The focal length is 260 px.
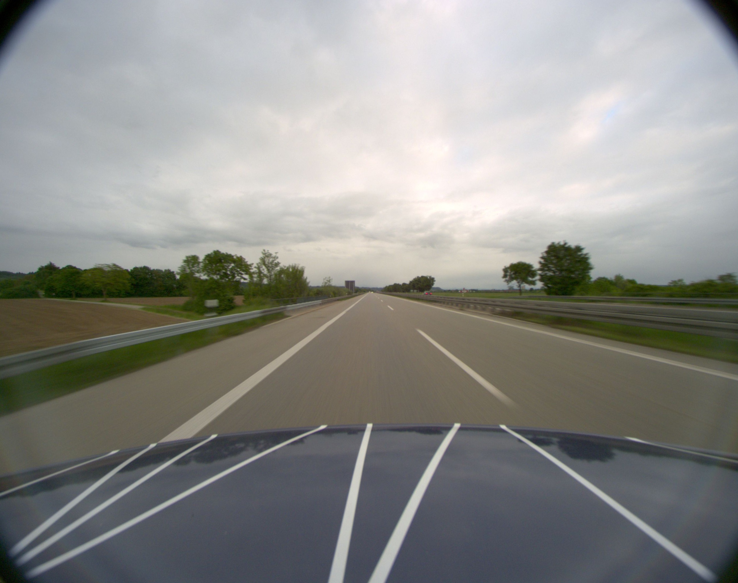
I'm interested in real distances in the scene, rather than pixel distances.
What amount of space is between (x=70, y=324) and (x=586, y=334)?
45.4m

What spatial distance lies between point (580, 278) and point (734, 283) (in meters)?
43.4

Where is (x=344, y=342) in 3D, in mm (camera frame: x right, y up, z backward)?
(-874, -1577, -8620)

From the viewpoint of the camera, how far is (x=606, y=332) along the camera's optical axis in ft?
28.0

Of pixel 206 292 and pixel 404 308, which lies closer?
pixel 404 308

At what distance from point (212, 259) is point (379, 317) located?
5164 centimetres

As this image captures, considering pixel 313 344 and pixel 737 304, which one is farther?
pixel 737 304

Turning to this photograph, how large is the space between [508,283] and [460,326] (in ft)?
159

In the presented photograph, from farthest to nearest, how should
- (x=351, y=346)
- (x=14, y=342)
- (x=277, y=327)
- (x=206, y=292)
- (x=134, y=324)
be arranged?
1. (x=206, y=292)
2. (x=134, y=324)
3. (x=14, y=342)
4. (x=277, y=327)
5. (x=351, y=346)

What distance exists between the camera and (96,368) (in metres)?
5.37

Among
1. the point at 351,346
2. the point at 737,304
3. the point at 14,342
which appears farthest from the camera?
the point at 14,342

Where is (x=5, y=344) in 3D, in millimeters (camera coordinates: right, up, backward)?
(-26570, -3615, -18872)

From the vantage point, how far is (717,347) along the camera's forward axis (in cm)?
625

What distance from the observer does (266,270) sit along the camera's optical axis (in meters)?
44.7

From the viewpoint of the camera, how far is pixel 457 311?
18696mm

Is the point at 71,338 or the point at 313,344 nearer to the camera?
the point at 313,344

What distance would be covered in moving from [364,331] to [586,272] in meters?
44.3

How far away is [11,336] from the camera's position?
70.7ft

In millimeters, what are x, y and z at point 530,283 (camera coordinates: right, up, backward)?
(30635, 2109, -49487)

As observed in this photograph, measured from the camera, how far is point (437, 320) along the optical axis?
1357cm

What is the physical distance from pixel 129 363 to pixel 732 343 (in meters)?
12.5

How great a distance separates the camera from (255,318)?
40.5 feet

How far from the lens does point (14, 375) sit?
13.2 feet
